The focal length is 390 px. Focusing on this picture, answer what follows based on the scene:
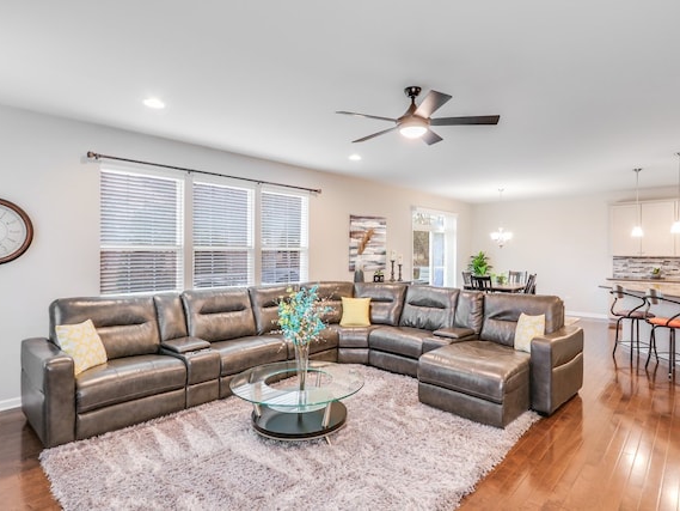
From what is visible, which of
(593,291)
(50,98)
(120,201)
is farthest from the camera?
(593,291)

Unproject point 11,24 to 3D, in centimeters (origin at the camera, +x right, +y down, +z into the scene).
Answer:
(-192, -135, 231)

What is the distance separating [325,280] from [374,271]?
124cm

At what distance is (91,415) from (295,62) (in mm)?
3003

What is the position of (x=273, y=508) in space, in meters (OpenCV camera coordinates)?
(-0.37, 1.41, 2.19)

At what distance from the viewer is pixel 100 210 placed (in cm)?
414

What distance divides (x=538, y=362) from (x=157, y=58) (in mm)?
3874

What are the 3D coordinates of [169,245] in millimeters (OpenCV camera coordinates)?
(-2018, -113, 4647)

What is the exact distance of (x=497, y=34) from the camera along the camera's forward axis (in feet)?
7.60

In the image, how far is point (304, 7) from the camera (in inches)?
82.9

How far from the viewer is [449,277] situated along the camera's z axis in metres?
9.66

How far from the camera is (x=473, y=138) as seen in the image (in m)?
4.43

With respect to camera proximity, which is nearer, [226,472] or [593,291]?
[226,472]

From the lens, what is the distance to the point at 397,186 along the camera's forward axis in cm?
761

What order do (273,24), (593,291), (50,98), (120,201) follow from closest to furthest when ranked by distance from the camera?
(273,24), (50,98), (120,201), (593,291)

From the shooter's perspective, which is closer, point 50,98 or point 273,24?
point 273,24

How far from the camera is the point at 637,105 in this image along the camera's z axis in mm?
3375

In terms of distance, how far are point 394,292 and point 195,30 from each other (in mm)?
3869

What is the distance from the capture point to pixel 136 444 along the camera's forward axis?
9.53ft

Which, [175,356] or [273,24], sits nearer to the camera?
[273,24]

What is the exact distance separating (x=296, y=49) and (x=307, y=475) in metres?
2.74

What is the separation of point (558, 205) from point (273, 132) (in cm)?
728

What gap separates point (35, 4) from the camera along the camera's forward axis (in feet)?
6.94
